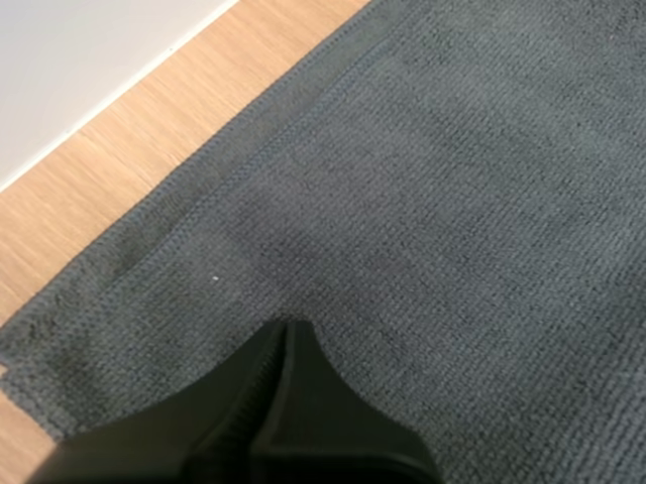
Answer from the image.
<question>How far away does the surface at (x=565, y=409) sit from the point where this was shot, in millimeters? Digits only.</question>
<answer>131</answer>
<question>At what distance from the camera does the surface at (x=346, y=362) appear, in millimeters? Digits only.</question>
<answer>129</answer>
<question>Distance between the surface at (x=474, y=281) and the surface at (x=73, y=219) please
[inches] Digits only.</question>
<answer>5.5</answer>
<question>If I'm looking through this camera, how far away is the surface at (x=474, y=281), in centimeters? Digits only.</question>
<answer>13.9</answer>
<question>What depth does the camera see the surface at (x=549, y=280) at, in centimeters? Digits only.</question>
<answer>14.1</answer>
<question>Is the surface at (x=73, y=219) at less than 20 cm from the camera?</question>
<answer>Yes.</answer>
